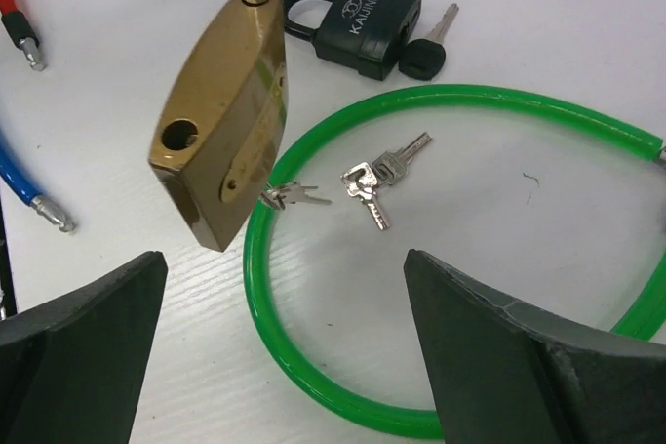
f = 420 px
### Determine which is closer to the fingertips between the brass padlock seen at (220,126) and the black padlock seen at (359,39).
the brass padlock

